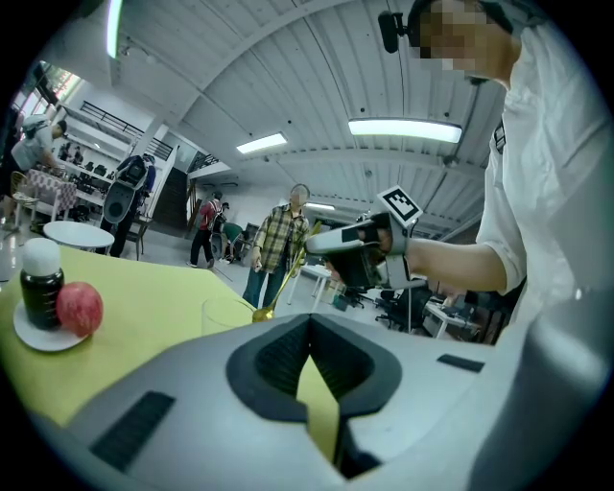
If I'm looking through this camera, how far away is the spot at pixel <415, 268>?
Approx. 20.0 centimetres.
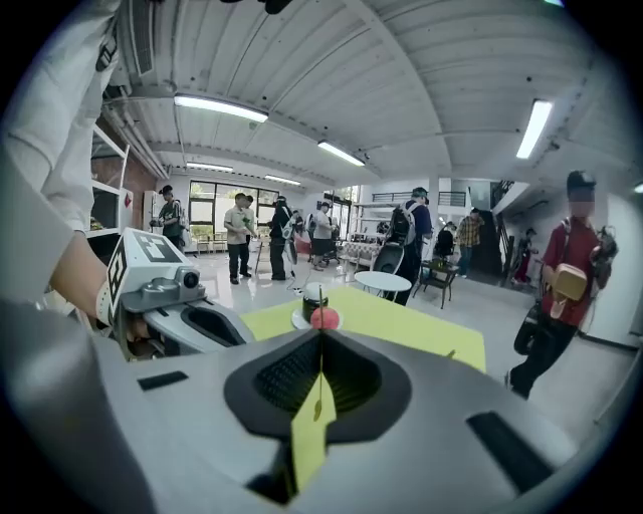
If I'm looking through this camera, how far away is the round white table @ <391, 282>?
Approx. 115.3 centimetres.
